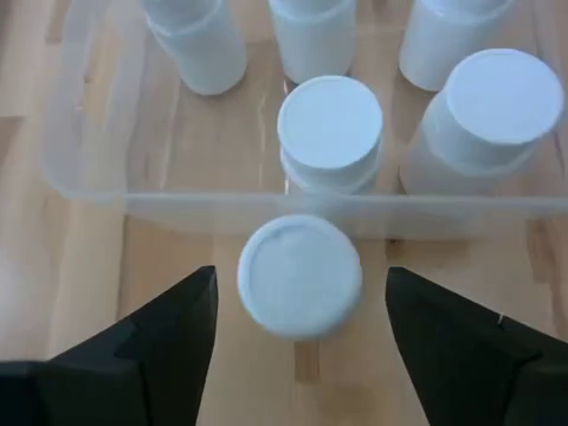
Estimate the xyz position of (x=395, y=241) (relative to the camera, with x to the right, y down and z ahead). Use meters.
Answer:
(0.055, 0.014, 0.190)

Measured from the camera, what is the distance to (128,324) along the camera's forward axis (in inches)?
2.71

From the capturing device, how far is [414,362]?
0.295ft

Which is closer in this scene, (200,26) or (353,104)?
(353,104)

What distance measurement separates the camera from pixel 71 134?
0.783ft

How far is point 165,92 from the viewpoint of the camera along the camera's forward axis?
0.781ft

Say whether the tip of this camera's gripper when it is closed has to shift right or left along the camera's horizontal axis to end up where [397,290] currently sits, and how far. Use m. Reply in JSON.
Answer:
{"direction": "right", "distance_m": 0.023}

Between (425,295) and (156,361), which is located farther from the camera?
(425,295)

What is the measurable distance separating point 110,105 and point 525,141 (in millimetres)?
226

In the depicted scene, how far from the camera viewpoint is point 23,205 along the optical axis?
228mm

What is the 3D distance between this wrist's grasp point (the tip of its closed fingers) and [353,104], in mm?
64

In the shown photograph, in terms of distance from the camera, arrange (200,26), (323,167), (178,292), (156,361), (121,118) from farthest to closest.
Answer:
(121,118)
(200,26)
(323,167)
(178,292)
(156,361)

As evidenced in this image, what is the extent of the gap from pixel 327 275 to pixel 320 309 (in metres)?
0.011

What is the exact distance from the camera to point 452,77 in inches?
5.14

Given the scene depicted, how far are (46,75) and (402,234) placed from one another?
25.4cm

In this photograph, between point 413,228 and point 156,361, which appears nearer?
point 156,361

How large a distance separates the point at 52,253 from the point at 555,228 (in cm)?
26.5

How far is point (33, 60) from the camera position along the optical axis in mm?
261

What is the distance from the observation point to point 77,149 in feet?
0.769

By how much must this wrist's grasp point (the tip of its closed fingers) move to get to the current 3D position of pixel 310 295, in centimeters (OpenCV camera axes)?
(0.3, 0.6, 1.1)

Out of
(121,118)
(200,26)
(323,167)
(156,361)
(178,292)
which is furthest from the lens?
(121,118)

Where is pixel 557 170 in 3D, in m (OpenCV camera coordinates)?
(0.134, -0.021, 0.192)

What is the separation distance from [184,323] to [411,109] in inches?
7.19

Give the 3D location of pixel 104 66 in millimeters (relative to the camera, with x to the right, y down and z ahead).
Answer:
(-120, -98, 250)

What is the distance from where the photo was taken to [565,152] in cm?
19.5

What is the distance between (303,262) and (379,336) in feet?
0.260

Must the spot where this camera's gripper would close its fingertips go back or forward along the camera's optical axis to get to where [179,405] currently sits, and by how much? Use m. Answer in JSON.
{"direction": "back", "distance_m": 0.036}
